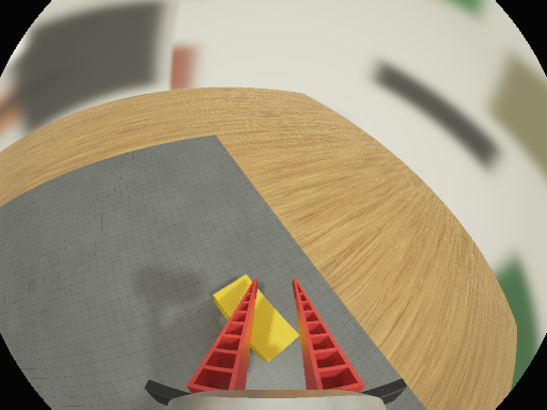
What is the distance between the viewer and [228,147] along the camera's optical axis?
1892 mm

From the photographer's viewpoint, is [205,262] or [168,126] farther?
[168,126]

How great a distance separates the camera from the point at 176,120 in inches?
82.97

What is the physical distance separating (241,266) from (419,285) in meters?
1.863

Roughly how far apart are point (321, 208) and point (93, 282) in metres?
1.598

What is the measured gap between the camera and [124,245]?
0.187 meters

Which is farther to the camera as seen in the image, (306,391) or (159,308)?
(159,308)

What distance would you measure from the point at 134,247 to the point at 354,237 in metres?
1.557

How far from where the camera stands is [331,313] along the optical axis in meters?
0.201

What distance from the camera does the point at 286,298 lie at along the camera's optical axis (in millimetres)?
205

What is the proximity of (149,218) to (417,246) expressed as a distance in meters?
2.284

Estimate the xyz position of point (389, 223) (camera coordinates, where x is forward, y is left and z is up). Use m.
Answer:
(1.731, -1.233, -0.199)

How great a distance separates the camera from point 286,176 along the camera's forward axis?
5.875 feet

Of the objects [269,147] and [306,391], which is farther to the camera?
[269,147]

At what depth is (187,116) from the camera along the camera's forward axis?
2223 millimetres

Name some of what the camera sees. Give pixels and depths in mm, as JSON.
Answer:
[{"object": "block", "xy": [265, 319], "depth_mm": 151}]

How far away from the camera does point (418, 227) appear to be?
1846 millimetres

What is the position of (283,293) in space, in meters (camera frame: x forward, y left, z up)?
(0.209, -0.012, -0.106)
